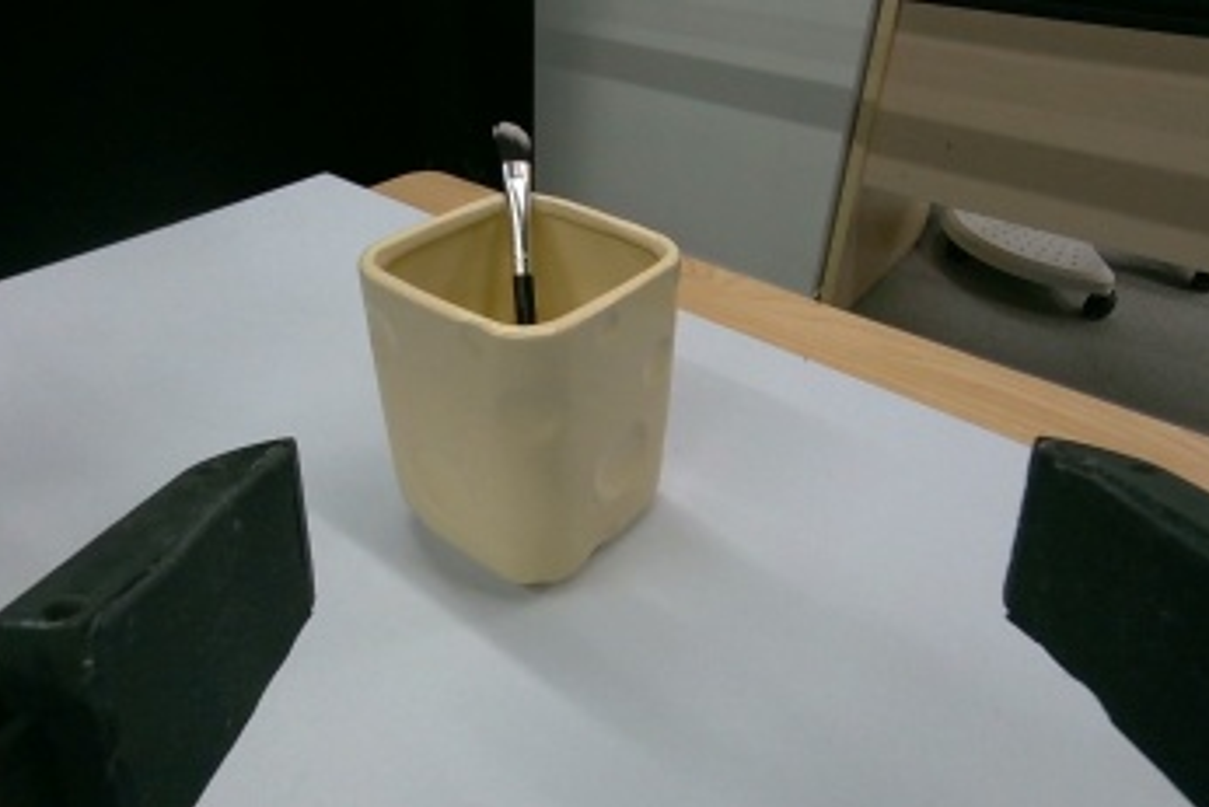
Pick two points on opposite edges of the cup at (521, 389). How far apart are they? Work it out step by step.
Physical size ≈ 9.6 cm
Edges: (379, 389), (669, 389)
Size in pixels = 669 − 379 = 290 px
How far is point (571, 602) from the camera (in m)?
0.27
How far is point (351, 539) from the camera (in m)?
0.29
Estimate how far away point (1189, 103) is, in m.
1.03
